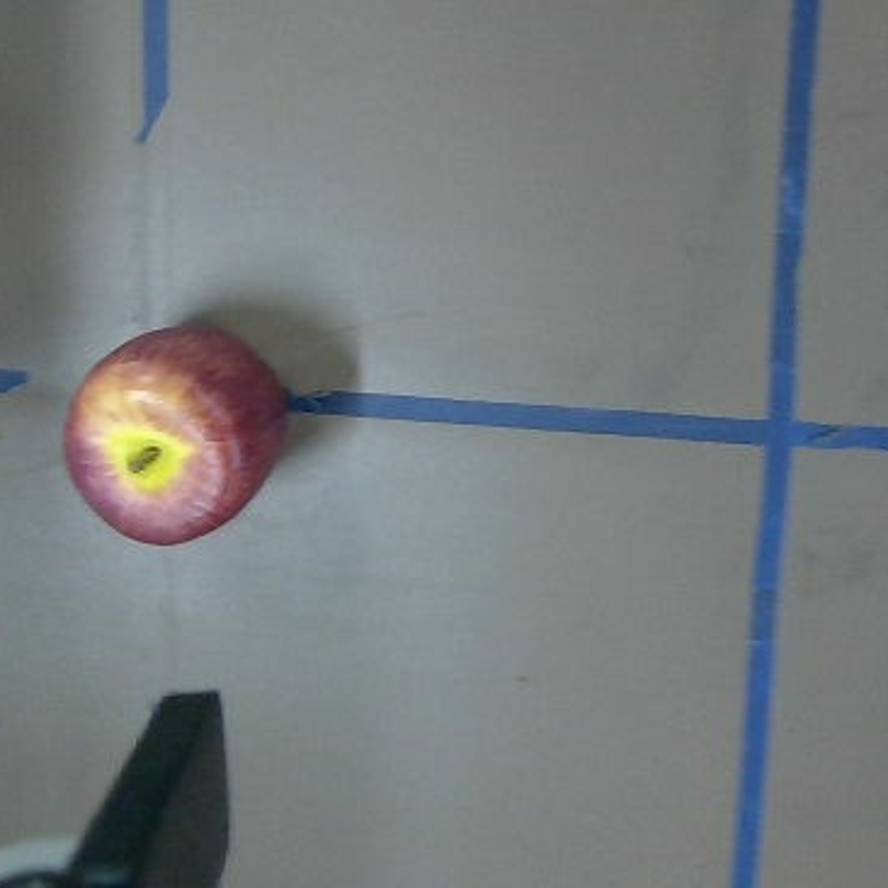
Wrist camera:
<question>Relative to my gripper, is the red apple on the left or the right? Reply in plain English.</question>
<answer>Pretty sure it's left.</answer>
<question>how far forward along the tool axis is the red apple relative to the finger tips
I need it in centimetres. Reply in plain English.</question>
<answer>Around 23.4 centimeters forward.</answer>
